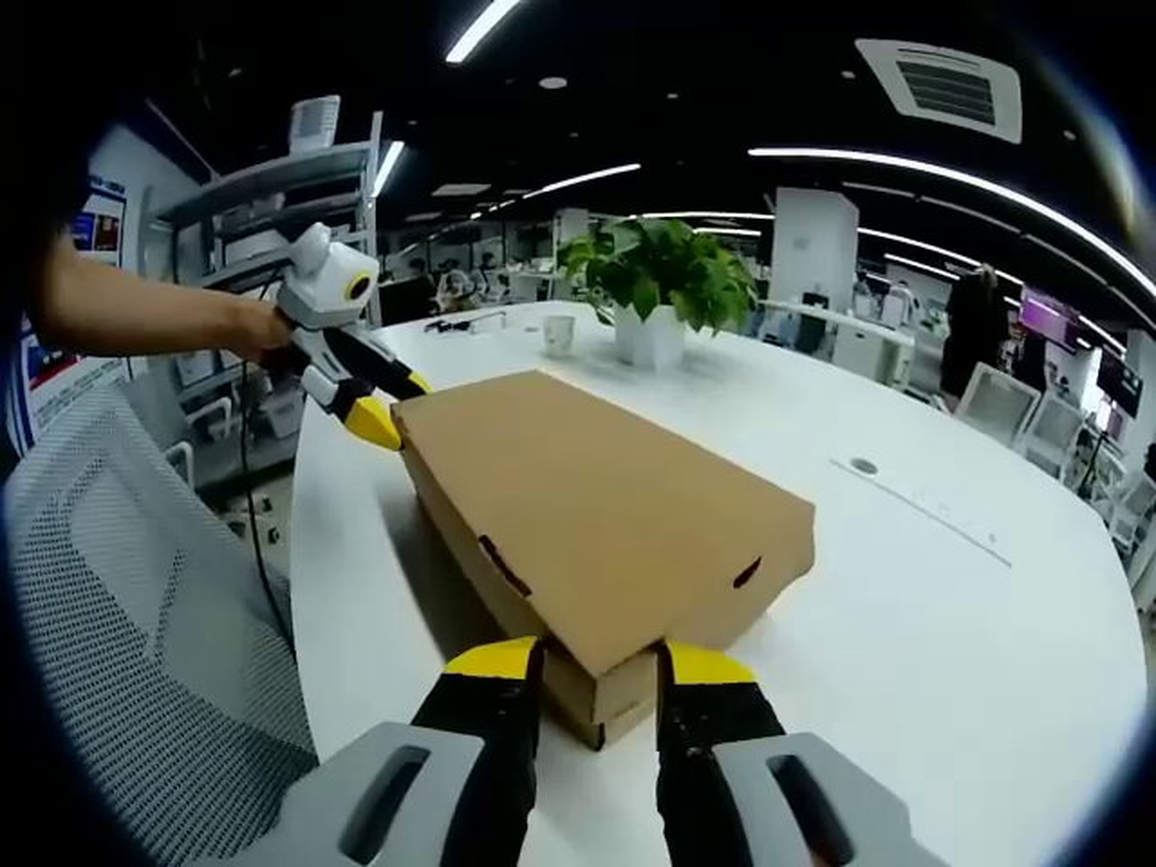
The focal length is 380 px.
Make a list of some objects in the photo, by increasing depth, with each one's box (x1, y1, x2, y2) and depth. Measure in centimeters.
green potted plant: [558, 220, 755, 368]; 58.7 cm
white paper cup: [544, 314, 576, 358]; 76.0 cm
white chair: [880, 285, 914, 329]; 365.9 cm

